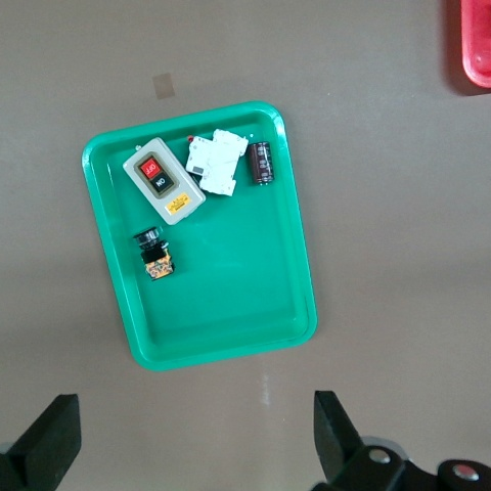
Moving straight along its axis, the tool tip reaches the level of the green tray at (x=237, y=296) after 40.0 centimeters.
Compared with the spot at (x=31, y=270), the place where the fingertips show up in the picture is lower.
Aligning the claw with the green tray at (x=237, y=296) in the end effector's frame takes 2.9 centimeters right and 3.9 centimeters down.
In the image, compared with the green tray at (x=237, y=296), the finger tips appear lower.
